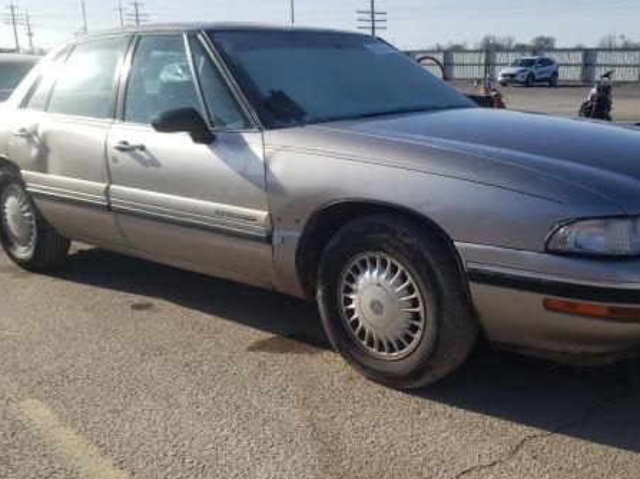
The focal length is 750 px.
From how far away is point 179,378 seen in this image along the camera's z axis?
3.58 meters

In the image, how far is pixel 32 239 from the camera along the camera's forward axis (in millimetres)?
5367

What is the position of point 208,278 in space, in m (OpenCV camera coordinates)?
(-0.77, 0.27, 5.24)

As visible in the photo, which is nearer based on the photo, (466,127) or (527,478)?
(527,478)

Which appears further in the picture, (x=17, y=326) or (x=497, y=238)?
(x=17, y=326)

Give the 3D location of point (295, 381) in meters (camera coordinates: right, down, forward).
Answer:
(-0.11, 0.67, 3.49)

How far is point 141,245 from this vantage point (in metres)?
4.43

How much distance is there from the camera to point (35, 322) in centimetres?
442

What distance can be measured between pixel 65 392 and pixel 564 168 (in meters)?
2.40

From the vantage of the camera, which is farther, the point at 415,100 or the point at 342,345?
the point at 415,100

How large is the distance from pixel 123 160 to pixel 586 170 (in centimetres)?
257

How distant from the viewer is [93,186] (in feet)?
14.9

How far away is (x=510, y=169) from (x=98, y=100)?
9.09 ft

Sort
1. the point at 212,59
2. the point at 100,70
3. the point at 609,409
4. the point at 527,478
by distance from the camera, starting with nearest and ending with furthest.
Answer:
the point at 527,478, the point at 609,409, the point at 212,59, the point at 100,70

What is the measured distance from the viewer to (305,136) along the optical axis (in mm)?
3479

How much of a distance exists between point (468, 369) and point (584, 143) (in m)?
1.18

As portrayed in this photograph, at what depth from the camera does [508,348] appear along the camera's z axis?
3.00m

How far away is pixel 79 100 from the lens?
4.77 meters

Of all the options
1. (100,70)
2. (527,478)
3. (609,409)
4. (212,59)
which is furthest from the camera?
(100,70)

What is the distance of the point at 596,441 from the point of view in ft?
9.27

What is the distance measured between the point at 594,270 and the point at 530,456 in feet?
2.44

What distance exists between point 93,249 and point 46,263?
2.86 ft

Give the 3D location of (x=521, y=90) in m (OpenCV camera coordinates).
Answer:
(10.08, -7.43, 37.08)
